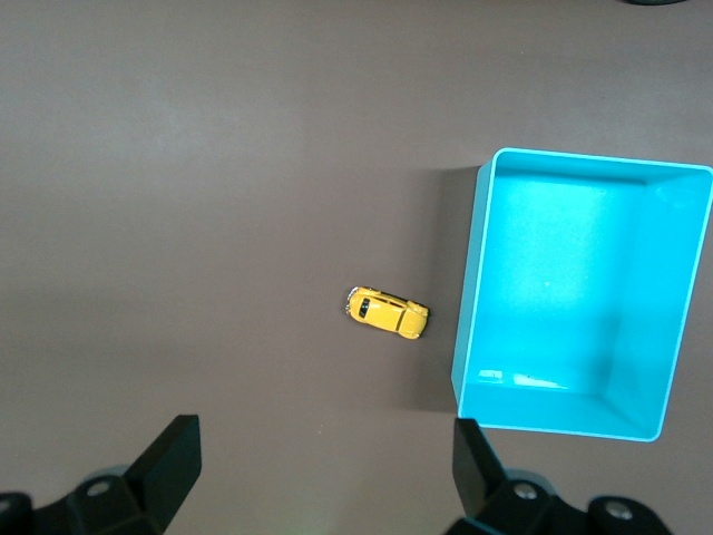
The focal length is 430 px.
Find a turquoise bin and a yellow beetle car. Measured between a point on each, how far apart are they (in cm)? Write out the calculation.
Turquoise bin: at (585, 245), depth ≈ 56.8 cm
Yellow beetle car: at (372, 307), depth ≈ 55.8 cm
Offset across the image ≈ 29.3 cm
Depth offset = 56.8 - 55.8 = 1.0 cm
Total distance = √(offset across the image² + depth offset²) = √(29.3² + 1.0²) = 29.3 cm
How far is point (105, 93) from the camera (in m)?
0.553
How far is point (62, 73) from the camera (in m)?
0.550
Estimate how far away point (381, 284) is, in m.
0.585
